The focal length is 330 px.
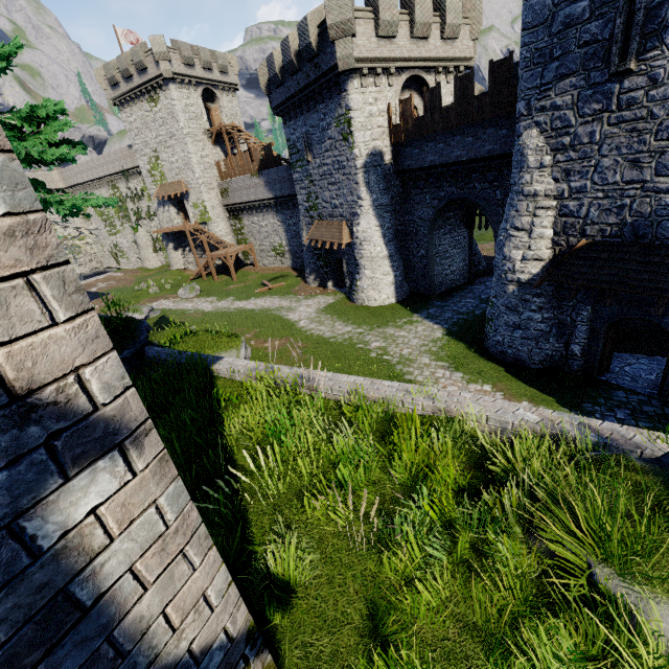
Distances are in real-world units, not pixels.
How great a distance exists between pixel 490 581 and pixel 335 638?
5.05ft

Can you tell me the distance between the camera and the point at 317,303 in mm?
26562

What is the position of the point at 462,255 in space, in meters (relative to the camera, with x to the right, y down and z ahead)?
(9.33, -5.75, 24.38)

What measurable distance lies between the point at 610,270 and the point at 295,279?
26.4 metres

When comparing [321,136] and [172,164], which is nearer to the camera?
[321,136]

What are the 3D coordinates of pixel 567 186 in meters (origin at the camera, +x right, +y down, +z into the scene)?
(8.18, -5.20, 11.76)

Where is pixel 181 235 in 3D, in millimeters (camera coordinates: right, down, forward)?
(-20201, -13031, 44125)

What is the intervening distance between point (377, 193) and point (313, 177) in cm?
669

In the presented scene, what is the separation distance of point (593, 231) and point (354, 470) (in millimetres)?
12412

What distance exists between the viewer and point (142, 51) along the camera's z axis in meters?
33.2

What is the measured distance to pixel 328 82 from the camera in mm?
20156

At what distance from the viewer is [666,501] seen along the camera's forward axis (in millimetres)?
3141

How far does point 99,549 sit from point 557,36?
15.9m

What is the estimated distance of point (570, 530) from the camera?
3.13 metres

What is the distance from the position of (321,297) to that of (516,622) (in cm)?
2573

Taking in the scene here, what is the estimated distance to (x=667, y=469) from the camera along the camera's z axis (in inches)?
139

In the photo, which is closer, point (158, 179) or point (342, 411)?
point (342, 411)

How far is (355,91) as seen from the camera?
19250 mm

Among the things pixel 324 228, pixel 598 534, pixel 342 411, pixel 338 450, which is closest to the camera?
pixel 598 534

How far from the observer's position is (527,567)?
10.8ft

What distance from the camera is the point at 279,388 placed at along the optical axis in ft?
23.7

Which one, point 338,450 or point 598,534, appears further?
point 338,450

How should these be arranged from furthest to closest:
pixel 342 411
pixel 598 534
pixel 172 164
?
pixel 172 164 → pixel 342 411 → pixel 598 534
